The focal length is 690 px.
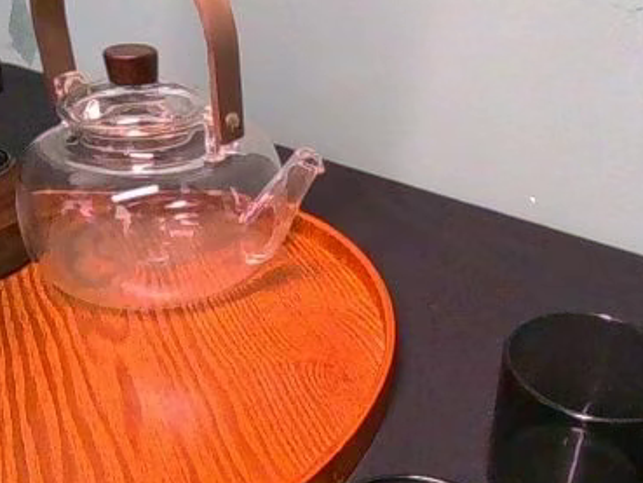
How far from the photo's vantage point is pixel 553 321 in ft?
0.86

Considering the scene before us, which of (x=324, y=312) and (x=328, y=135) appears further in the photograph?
(x=328, y=135)

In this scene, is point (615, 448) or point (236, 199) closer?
point (615, 448)

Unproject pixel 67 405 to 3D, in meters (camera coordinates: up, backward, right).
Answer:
(-0.072, -0.304, -0.110)

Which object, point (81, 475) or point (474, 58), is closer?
point (81, 475)

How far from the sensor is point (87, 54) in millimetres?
775

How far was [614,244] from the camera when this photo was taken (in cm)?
45.0

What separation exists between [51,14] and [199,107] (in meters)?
0.10

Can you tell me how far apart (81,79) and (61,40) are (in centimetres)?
2.1

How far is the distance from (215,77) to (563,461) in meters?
0.23

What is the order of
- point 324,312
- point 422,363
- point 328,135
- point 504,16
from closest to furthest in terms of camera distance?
point 422,363 < point 324,312 < point 504,16 < point 328,135

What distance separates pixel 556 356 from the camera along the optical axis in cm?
26.9

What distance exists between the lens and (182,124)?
352 mm

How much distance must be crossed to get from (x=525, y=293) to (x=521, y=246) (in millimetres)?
60

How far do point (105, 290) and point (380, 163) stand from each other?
0.27 m

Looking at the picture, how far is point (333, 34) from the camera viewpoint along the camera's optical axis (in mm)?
546

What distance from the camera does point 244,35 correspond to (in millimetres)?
610

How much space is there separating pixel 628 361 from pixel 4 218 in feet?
1.07

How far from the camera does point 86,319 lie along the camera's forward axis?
0.36 m

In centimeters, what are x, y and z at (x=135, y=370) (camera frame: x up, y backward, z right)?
(-6.1, -32.5, -8.7)

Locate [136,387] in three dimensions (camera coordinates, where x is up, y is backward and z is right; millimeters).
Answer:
(-67, -314, -83)

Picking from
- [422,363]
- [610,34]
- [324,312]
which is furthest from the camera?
[610,34]

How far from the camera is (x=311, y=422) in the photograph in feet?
0.95
